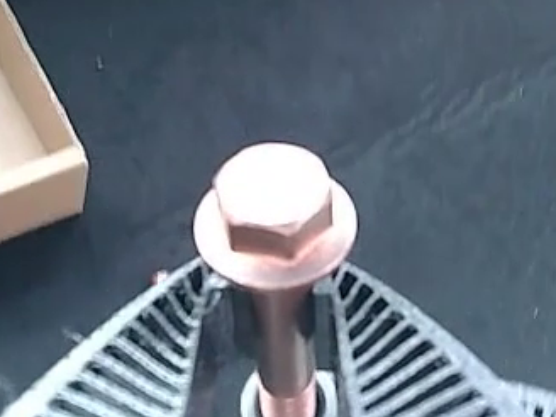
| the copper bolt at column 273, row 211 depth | 4.4 inches |
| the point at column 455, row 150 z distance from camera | 14.3 inches |
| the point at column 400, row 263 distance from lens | 13.0 inches |
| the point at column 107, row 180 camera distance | 11.9 inches |
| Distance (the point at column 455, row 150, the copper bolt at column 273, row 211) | 10.6 inches |
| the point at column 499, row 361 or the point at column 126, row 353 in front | the point at column 126, row 353 |
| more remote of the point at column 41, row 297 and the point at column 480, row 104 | the point at column 480, row 104 |
